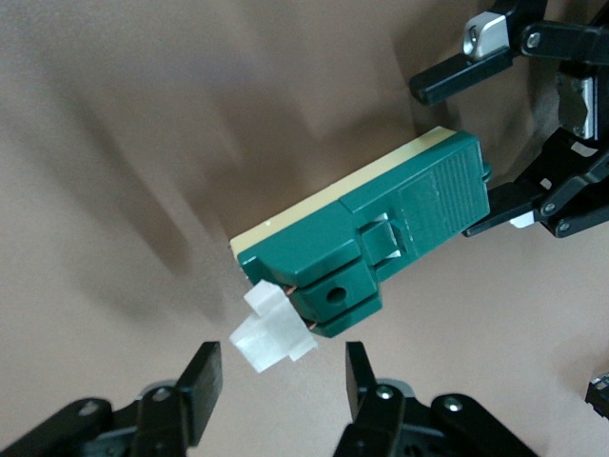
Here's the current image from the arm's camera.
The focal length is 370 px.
Operator: Out of the spot at pixel (557, 106) and the spot at pixel (317, 305), which is closer in?
Robot: the spot at pixel (317, 305)
Operator: How much distance separates the camera from the spot at pixel (383, 396)?
Robot: about 11.1 centimeters
Operator: For the spot at pixel (187, 416) and the spot at pixel (271, 343), which is farther from the camera?
Robot: the spot at pixel (271, 343)
Operator: How far from the spot at pixel (557, 106) is the spot at pixel (271, 343)?
Robot: about 19.8 centimeters
Operator: Along the viewing direction, how far away is the spot at pixel (3, 150)?
Robot: about 13.1 centimeters
Operator: is the camera less than 7.9 centimeters away from the spot at pixel (89, 117)
Robot: no
